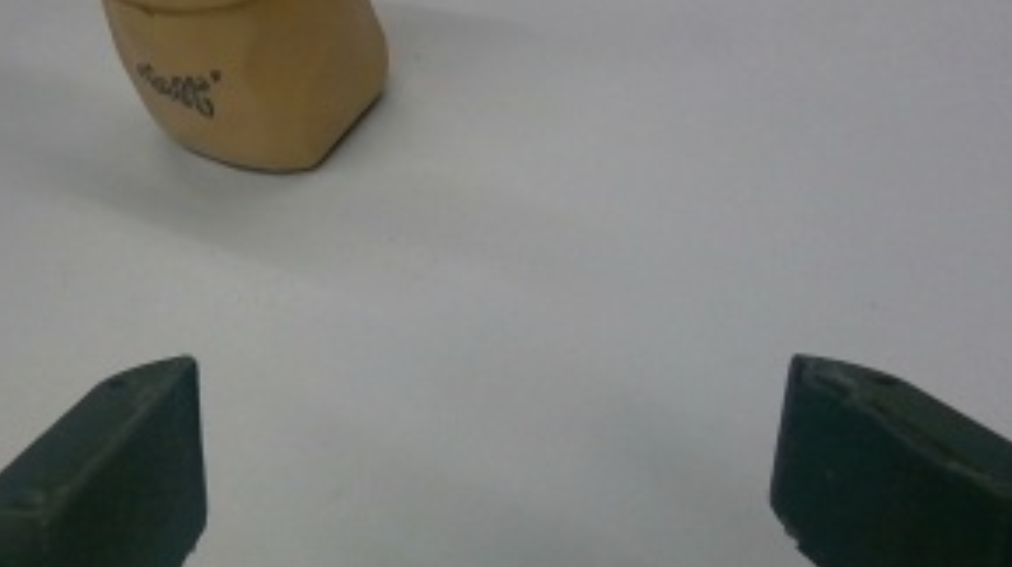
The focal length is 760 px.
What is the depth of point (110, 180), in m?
0.258
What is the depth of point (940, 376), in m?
0.164
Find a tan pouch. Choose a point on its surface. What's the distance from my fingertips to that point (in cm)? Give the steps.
Where the fingertips would meet: pixel (478, 396), depth ≈ 11.2 cm
Tan pouch: pixel (246, 33), depth ≈ 20.1 cm
Ahead = object depth - fingertip depth = 20.1 - 11.2 = 8.9 cm
Right of the fingertips ≈ -5.4 cm
Down from the fingertips ≈ -9.1 cm
Distance = sqrt(ahead^2 + right^2 + down^2) = sqrt(8.9^2 + (-5.4)^2 + (-9.1)^2) = 13.8 cm
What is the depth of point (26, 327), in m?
0.224
